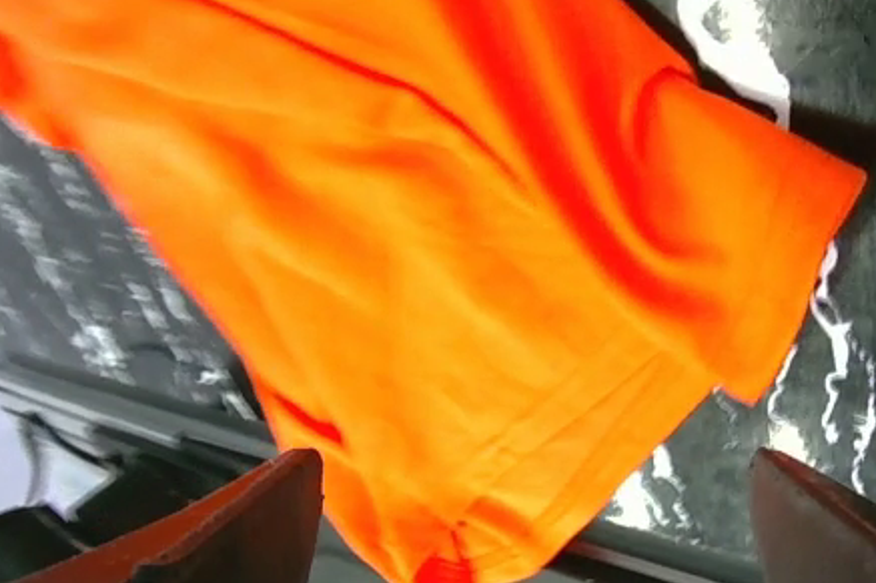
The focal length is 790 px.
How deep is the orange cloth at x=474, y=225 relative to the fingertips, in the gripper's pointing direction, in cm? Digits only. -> 11.2
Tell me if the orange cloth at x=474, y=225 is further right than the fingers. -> No.
